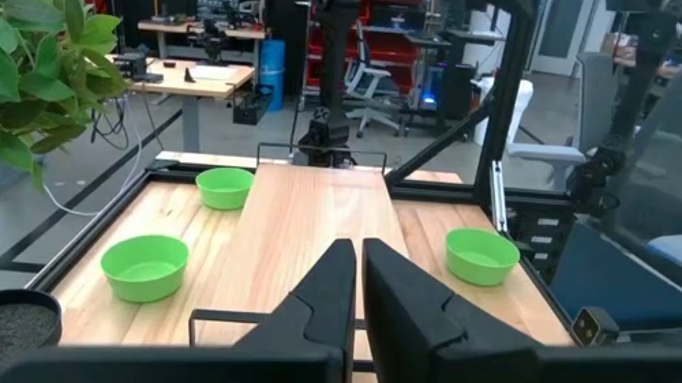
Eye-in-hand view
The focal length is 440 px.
What's the depth of the surface at (x=583, y=263) in this frame? Roughly is fine.
Answer: The photo places the surface at (x=583, y=263) at a depth of 1.4 m.
Any idea how far the surface at (x=347, y=49) is from the surface at (x=377, y=288)? Roughly is fine.
Answer: From the surface at (x=347, y=49) to the surface at (x=377, y=288) it is 0.8 m.
Please tell me the depth of the surface at (x=488, y=56) as seen from the camera. Roughly is fine.
Answer: The camera sees the surface at (x=488, y=56) at a depth of 3.6 m.
Please compare the surface at (x=347, y=49) and the surface at (x=97, y=190) and say which is nearer to the camera.
Answer: From the camera's viewpoint, the closer of the surface at (x=347, y=49) and the surface at (x=97, y=190) is the surface at (x=347, y=49).
Range to the surface at (x=583, y=86)? Roughly is fine.
Answer: The distance between the camera and the surface at (x=583, y=86) comes out to 1.8 m.
Could you work out the distance between the surface at (x=583, y=86) and the surface at (x=488, y=56)? Roughly is fine.
Answer: The straight-line distance between the surface at (x=583, y=86) and the surface at (x=488, y=56) is 1.9 m.
